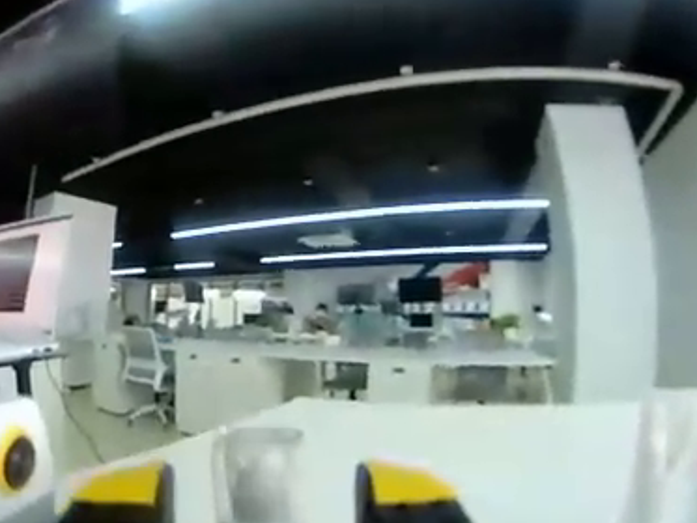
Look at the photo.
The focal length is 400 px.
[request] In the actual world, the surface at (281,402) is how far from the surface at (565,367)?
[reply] Between the surface at (281,402) and the surface at (565,367), the distance is 2.16 m.
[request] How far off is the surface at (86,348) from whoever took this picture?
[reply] The z-distance from the camera to the surface at (86,348) is 3.71 m.
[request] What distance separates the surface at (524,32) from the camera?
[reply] The surface at (524,32) sits 2.10 m from the camera.
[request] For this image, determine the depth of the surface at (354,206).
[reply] Seen from the camera, the surface at (354,206) lies at a depth of 4.98 m.
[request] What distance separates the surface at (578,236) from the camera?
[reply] Measured from the camera, the surface at (578,236) is 2.41 m away.
